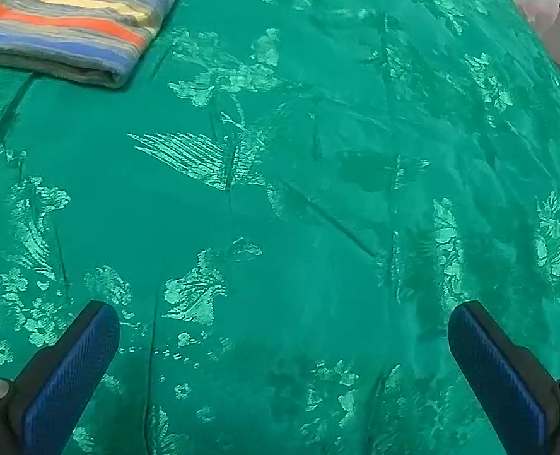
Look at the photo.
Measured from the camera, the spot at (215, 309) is 6.5 inches away.
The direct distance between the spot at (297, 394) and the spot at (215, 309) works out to 2.0 inches.
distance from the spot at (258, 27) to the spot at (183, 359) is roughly 9.2 inches
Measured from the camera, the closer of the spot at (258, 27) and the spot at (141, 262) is the spot at (141, 262).
